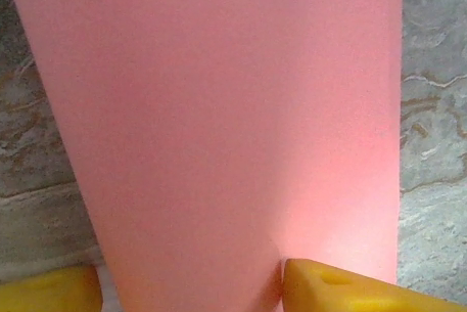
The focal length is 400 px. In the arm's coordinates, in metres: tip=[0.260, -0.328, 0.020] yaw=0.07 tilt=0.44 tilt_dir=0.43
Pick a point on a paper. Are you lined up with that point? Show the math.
Paper: pixel (205, 90)
Spot straight below the gripper: (185, 282)
Offset right in the picture ≈ 0.005 m
Offset up in the picture ≈ 0.045 m
Picture right, in the arm's axes = (cos(yaw), sin(yaw)) = (cos(0.07), sin(0.07)) = (0.998, 0.070)
Picture up, in the arm's axes = (-sin(yaw), cos(yaw)) = (-0.070, 0.998)
Move = offset right × picture right + offset up × picture up = 0.005 × (0.998, 0.070) + 0.045 × (-0.070, 0.998) = (0.002, 0.045) m
New position = tip + move = (0.260, -0.328) + (0.002, 0.045) = (0.262, -0.283) m
Length of the move = √(0.002² + 0.045²) = 0.045 m
Lined up (within 0.02 m)? 0.045 ≥ 0.02, so no
